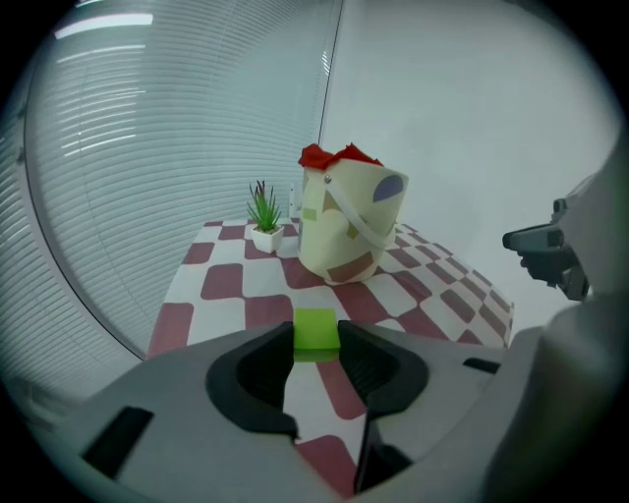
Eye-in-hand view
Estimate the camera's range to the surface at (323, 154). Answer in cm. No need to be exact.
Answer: About 16 centimetres from the camera.
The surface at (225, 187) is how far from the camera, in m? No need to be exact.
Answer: 0.45 metres, roughly.
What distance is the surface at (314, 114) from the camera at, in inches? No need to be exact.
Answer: The surface at (314, 114) sits about 23 inches away.
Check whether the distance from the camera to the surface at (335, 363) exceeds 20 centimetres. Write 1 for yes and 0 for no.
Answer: 0
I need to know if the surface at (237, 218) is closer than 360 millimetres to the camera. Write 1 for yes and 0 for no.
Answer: 0
